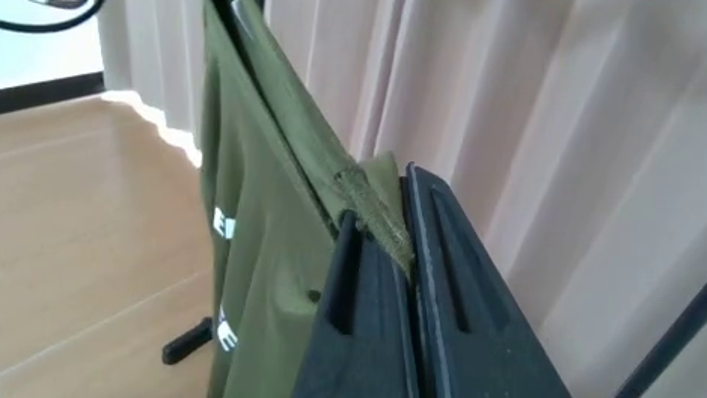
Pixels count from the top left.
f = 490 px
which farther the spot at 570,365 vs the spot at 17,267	spot at 17,267
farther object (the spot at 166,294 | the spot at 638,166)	spot at 166,294
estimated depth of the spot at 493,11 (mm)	758
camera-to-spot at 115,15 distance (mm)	1464
